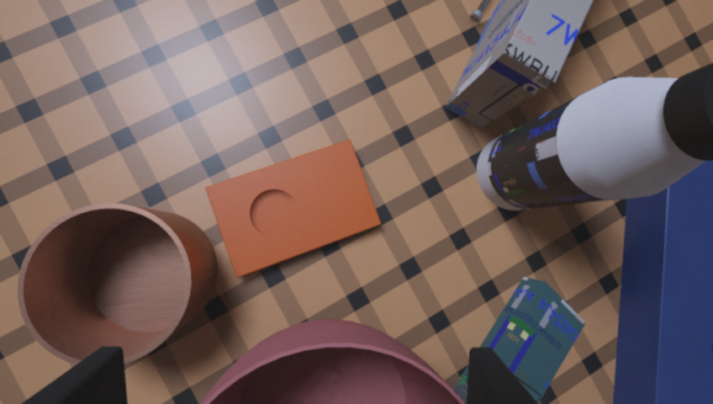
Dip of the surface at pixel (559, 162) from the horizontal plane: 89°
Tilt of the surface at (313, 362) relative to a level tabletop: 0°
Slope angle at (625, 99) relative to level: 66°
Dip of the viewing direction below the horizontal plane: 82°
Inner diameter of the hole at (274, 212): 3 centimetres
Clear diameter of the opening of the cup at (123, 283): 6 centimetres
